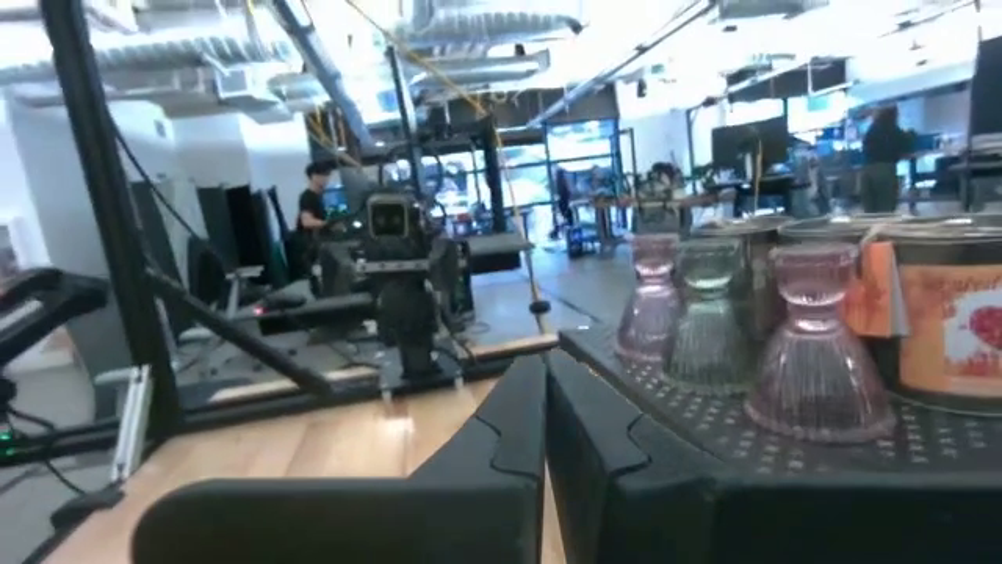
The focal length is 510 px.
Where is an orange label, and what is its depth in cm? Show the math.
Pixel: (951, 347)
Edge pixels: (951, 267), (951, 392)
Apparent span = 392 − 267 = 125 px
Actual span ≈ 6.3 cm
Distance from the camera = focal length × actual span / apparent span = 510 × 6.3 / 125 = 25.7 cm
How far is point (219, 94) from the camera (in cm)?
517.5
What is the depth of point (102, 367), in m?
1.935
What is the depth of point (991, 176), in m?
2.507
